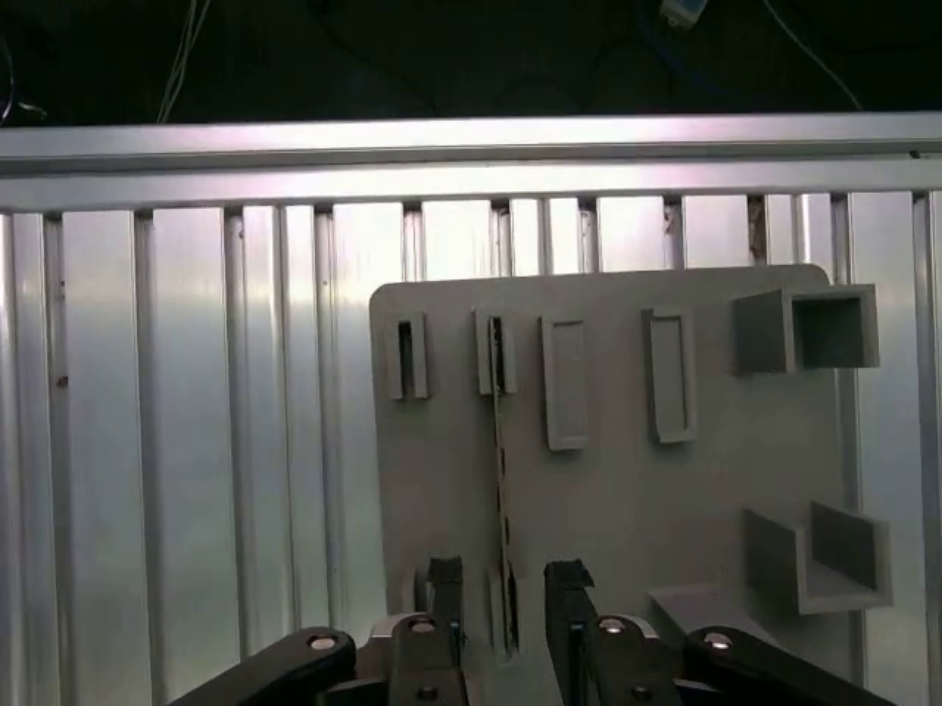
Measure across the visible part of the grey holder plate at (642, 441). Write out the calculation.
Physical span ~ 20.7 cm
Edges: (381, 499), (839, 471)
Apparent span = sqrt((839 - 381)**2 + (499 - 471)**2) = 459 px
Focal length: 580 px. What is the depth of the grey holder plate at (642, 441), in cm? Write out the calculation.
Distance = focal length * physical span / apparent span = 580 * 20.7 / 459 = 26.2 cm
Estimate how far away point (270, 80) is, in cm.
108.1
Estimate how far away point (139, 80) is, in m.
1.079
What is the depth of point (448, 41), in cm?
108.8
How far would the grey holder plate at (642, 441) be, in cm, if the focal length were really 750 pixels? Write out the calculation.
Distance = focal length * physical span / apparent span = 750 * 20.7 / 459 = 33.8 cm
